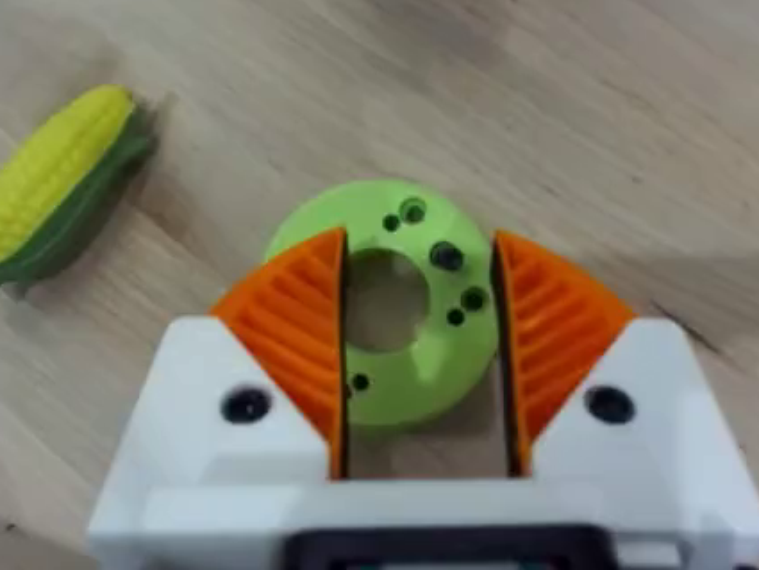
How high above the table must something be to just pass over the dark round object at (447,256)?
Roughly 2.3 cm.
